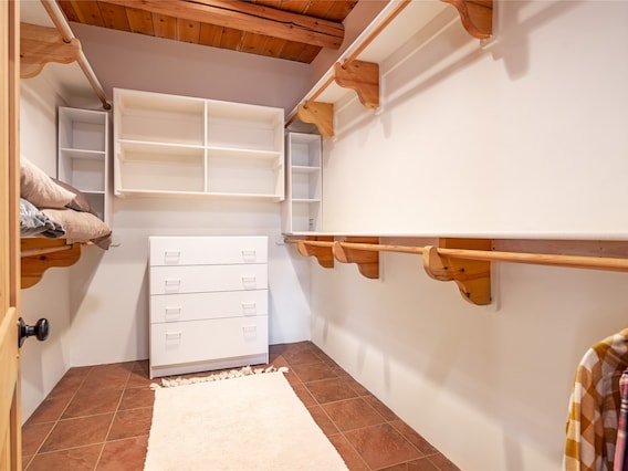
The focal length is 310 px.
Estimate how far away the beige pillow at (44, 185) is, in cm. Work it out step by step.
Opposite edges: (19, 155), (75, 197)
True size ≈ 23.4 cm
Apparent size = √((75 − 19)² + (197 − 155)²) = 70 px
Distance from the camera = focal length × true size ÷ apparent size = 310 × 23.4 ÷ 70 = 103.6 cm
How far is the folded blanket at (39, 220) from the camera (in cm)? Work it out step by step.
Opposite edges: (20, 230), (64, 230)
True size ≈ 12.9 cm
Apparent size = 64 − 20 = 44 px
Distance from the camera = focal length × true size ÷ apparent size = 310 × 12.9 ÷ 44 = 90.9 cm
